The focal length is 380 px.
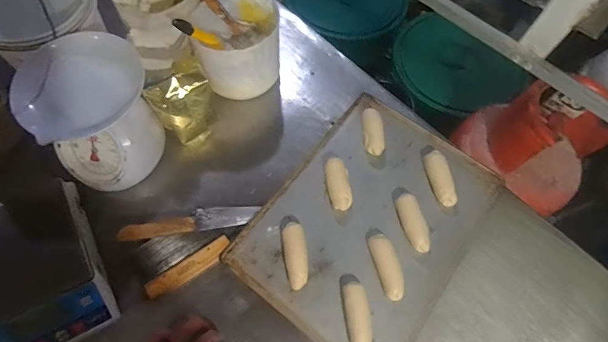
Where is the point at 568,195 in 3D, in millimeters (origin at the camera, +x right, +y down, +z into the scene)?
(590, 54, 864)

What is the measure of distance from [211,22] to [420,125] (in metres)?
0.47

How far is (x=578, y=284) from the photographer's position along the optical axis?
2.265ft

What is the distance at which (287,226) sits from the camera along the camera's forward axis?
65.5cm

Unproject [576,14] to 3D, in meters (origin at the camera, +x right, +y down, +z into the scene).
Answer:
(0.213, -0.122, 0.303)

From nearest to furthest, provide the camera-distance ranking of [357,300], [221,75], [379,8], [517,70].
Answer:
[357,300] → [221,75] → [517,70] → [379,8]

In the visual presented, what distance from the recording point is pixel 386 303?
63.1 centimetres

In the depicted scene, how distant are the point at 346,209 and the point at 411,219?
113 millimetres

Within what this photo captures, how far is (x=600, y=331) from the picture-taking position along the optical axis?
0.66m

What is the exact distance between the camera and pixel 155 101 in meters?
0.63

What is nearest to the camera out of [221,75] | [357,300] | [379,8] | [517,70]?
[357,300]

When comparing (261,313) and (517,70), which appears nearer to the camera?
(261,313)

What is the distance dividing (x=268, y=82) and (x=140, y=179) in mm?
315

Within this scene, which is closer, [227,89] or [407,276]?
[407,276]

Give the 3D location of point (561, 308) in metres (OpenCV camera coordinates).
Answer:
(0.447, 0.238, 0.675)

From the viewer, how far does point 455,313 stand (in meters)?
0.64

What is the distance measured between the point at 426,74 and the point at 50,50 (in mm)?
1079

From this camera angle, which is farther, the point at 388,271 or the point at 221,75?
the point at 221,75

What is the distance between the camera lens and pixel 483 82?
1.22 m

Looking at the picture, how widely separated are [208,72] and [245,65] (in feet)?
0.23

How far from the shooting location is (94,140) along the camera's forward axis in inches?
25.47

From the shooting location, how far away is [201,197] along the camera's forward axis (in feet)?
2.34

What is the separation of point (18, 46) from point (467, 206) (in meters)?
0.82
